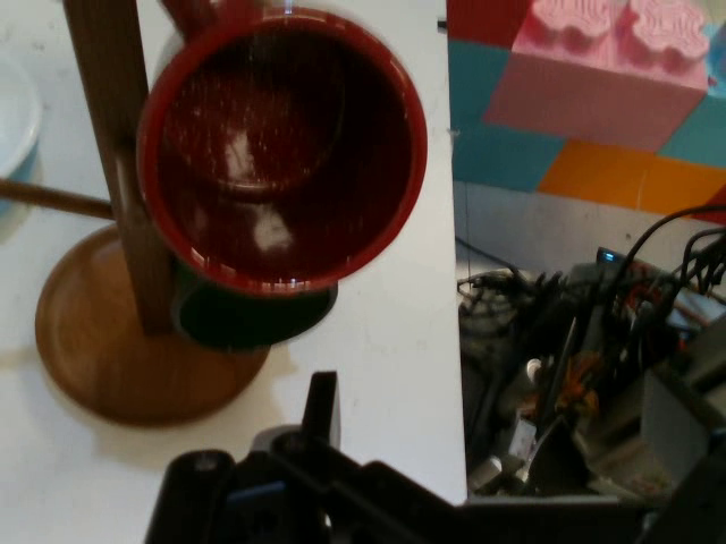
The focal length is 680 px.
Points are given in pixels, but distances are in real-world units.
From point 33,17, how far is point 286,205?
38.0cm

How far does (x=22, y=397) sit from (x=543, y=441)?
1.815 ft

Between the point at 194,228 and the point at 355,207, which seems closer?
the point at 194,228

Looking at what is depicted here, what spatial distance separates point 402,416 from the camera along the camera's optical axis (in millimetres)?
447

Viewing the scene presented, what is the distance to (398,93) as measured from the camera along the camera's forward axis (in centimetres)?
22.6

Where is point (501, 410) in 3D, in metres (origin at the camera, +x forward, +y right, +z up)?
(0.883, 0.177, -0.179)

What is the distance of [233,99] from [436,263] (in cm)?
24.9

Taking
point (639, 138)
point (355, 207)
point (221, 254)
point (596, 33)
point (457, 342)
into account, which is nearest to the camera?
point (221, 254)

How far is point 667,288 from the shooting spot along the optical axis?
77.6 cm

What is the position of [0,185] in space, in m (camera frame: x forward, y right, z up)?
(0.297, -0.155, 0.037)

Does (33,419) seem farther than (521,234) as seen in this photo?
No

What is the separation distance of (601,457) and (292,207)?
586 millimetres

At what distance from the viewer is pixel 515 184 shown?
121.0 centimetres

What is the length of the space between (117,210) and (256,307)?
11.4 centimetres

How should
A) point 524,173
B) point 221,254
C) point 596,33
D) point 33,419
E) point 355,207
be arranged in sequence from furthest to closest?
point 524,173 > point 596,33 > point 33,419 > point 355,207 > point 221,254

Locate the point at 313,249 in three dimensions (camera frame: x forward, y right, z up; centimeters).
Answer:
(27.3, -2.0, 0.9)

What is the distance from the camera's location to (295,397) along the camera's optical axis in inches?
17.41

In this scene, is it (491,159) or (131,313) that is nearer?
(131,313)

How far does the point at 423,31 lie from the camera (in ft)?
2.015

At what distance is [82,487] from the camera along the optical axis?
0.399 m

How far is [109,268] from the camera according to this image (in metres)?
0.444

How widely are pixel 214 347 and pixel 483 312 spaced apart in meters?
0.613

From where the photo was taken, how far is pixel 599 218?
4.024ft
